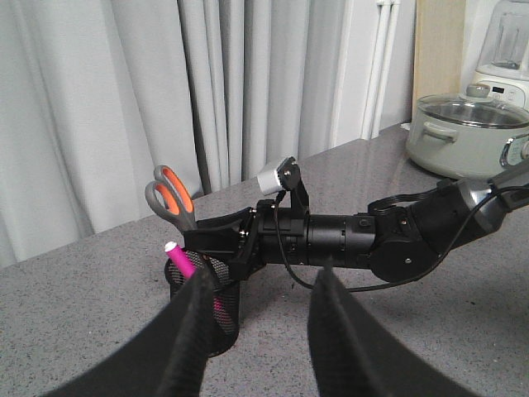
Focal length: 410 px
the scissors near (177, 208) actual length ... 7.1 centimetres.
